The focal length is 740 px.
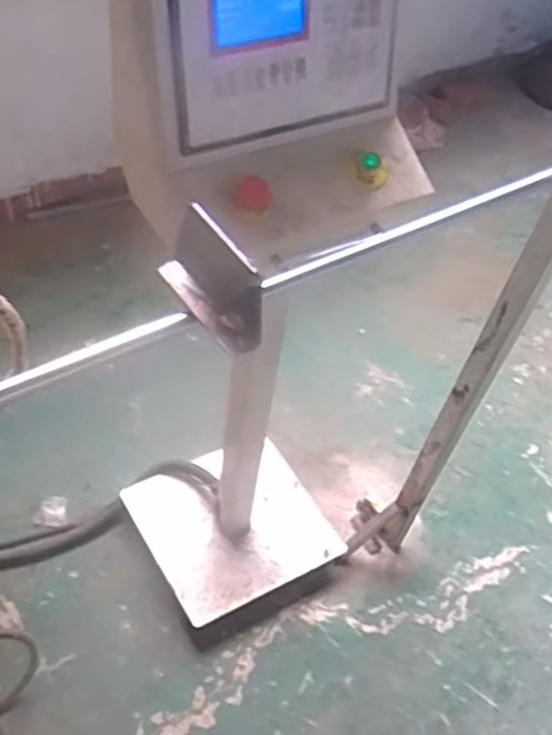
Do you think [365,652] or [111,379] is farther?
[111,379]

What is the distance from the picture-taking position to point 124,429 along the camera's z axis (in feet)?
6.130

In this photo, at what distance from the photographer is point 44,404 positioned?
183.0 cm

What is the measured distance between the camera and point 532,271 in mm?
1150

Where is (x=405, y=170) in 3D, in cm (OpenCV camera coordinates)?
(17.1, -26.1, 103.7)

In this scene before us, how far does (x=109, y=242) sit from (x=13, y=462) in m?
0.801

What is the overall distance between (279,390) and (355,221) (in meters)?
1.019

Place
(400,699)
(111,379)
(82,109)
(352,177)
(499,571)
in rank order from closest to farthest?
(352,177) < (400,699) < (499,571) < (111,379) < (82,109)

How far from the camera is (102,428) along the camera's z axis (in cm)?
186.2

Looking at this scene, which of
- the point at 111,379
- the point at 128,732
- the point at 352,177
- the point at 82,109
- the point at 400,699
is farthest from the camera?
the point at 82,109

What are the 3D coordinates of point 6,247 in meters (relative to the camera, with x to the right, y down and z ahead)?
(-0.804, -0.356, 2.194)

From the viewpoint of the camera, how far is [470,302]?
7.662 ft

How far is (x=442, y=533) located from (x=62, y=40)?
1.520 m

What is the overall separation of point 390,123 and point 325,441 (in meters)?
1.009

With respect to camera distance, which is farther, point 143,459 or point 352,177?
point 143,459

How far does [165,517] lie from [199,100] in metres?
0.997

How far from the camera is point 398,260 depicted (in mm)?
2323

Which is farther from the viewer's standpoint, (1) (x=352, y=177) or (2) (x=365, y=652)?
(2) (x=365, y=652)

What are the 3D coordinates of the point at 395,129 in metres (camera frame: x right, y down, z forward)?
(0.159, -0.318, 1.046)

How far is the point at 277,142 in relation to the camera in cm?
93.7

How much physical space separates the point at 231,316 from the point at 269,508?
1003mm

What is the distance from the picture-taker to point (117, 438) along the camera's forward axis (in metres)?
1.859

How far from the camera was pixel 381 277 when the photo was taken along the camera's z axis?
90.04 inches
